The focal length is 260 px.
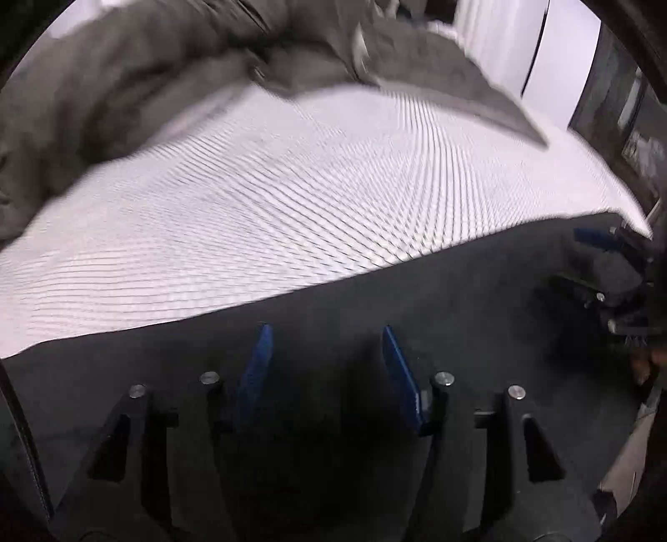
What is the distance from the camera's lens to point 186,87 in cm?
32.5

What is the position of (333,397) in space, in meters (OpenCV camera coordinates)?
(0.003, 0.068, 0.122)

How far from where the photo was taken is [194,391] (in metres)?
0.066

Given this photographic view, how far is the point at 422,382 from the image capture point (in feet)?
0.246

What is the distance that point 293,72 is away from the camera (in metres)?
0.413

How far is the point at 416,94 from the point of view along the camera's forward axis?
434 mm

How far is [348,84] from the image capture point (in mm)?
439

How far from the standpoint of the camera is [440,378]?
0.074m

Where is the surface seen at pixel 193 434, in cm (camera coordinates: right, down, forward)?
(-3.4, 4.3, 5.0)

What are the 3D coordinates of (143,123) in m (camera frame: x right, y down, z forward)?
(-0.310, -0.243, 0.303)

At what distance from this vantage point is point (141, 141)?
12.60 inches

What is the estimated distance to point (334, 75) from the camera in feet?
1.387
